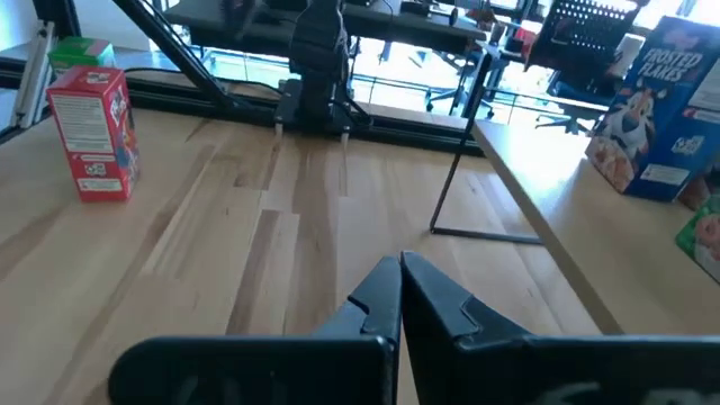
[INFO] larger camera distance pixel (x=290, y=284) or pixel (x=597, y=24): pixel (x=597, y=24)
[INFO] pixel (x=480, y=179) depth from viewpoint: 58.7 cm
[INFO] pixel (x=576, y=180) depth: 29.5 cm
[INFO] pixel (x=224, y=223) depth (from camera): 39.4 cm
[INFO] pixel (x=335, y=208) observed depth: 45.3 cm
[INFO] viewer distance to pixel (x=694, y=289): 20.3 cm
